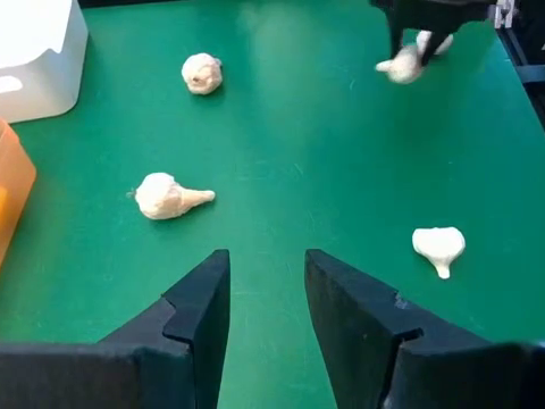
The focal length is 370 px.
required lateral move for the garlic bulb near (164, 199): Left
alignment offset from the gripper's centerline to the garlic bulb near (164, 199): Left 7 cm / down 5 cm
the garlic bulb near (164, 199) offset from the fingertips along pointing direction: 22 cm
